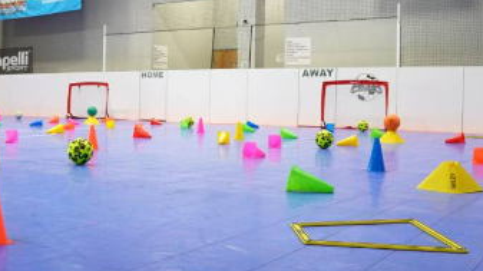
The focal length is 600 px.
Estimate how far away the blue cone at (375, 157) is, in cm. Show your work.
Edges: (376, 137), (376, 172)
True size: about 39.3 cm
Size in pixels = 172 - 137 = 35 px
Depth = focal length * true size / size in pixels = 600 * 39.3 / 35 = 673.7 cm
